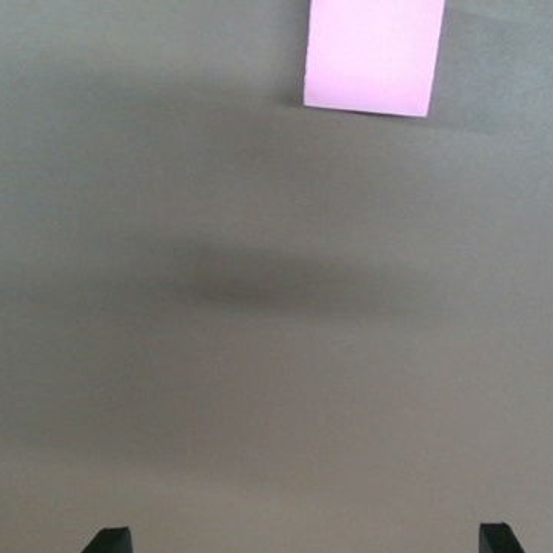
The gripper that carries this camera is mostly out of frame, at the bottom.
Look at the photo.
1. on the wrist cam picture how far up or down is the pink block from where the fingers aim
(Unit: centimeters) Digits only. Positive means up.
18.3
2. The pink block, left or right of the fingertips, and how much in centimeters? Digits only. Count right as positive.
2.6
